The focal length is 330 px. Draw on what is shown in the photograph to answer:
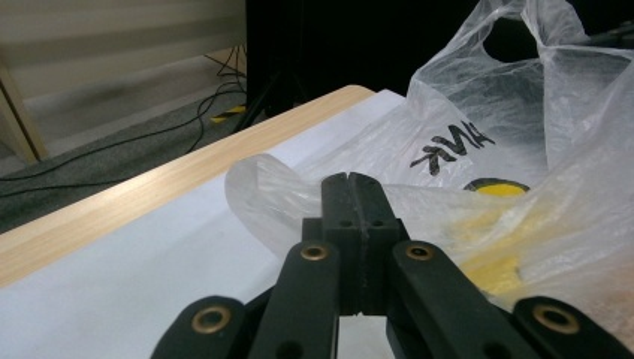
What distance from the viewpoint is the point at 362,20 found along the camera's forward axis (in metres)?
1.086

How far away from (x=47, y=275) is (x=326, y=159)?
0.882 feet

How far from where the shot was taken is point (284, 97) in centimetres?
148.1

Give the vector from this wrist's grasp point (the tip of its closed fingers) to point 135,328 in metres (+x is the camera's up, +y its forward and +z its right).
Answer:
(-0.091, 0.099, -0.130)

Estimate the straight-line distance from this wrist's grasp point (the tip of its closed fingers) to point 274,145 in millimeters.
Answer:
311

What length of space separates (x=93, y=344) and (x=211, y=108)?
165.7cm

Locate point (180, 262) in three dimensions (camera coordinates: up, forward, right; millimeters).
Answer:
(-65, 256, -108)

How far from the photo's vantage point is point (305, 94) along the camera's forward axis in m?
1.371

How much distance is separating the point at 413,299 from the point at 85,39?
1.507m

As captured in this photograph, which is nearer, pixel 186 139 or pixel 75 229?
pixel 75 229

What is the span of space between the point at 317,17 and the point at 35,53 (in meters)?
0.963

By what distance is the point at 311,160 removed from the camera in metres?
0.382

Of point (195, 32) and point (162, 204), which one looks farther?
point (195, 32)

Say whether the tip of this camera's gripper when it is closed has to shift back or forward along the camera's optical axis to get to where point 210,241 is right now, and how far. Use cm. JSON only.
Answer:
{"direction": "forward", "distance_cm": 16.1}

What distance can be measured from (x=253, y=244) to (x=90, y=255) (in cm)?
12.4

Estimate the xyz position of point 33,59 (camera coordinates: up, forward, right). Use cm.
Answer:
(40.4, 107.7, -94.8)

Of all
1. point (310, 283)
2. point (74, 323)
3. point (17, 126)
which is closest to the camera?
point (310, 283)

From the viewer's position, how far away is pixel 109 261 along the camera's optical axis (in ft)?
0.810

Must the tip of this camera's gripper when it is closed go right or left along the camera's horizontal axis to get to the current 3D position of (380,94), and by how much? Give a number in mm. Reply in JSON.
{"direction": "right", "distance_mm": 99}

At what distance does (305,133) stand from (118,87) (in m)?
1.709

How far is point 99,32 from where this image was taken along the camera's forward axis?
1.201m

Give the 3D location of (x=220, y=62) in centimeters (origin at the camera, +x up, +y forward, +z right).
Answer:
(76.1, 209.1, -62.5)

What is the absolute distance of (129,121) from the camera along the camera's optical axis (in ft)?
5.000

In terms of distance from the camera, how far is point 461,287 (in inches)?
2.43

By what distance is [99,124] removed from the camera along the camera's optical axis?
146.3cm

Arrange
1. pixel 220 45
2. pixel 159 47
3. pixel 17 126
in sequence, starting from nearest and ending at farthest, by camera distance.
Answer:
pixel 17 126 < pixel 159 47 < pixel 220 45

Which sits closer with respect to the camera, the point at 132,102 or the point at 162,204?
the point at 162,204
